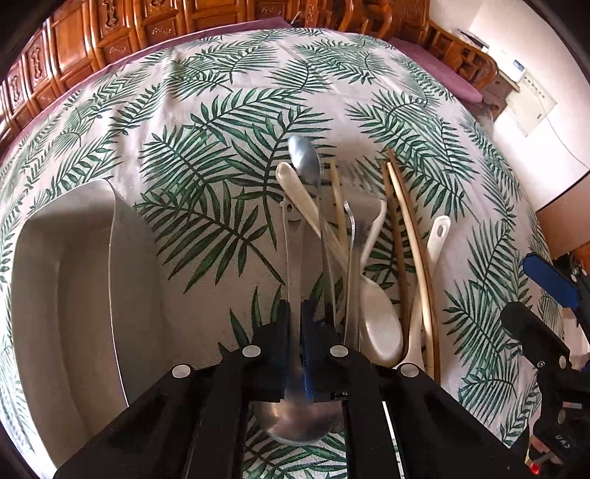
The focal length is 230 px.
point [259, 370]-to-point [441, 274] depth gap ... 7 centimetres.
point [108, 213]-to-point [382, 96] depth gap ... 11 centimetres.
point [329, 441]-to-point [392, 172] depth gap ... 7 centimetres.
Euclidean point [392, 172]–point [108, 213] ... 22 centimetres.
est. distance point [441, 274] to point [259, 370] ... 15 centimetres.
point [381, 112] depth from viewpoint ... 21 centimetres.
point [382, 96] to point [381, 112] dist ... 4 centimetres.
